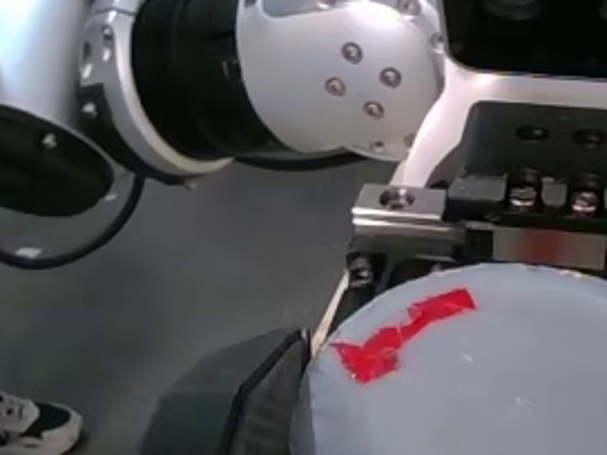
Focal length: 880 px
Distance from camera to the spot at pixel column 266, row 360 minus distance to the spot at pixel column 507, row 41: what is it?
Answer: -2.3 inches
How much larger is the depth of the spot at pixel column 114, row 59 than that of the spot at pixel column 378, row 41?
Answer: 1.6 inches
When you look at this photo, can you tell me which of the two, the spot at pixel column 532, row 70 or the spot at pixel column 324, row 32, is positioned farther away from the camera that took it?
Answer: the spot at pixel column 324, row 32
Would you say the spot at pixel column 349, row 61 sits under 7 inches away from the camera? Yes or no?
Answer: no
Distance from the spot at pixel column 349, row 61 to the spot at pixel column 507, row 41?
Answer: 3.9 inches
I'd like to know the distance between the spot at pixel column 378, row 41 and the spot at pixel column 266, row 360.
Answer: 6.3 inches
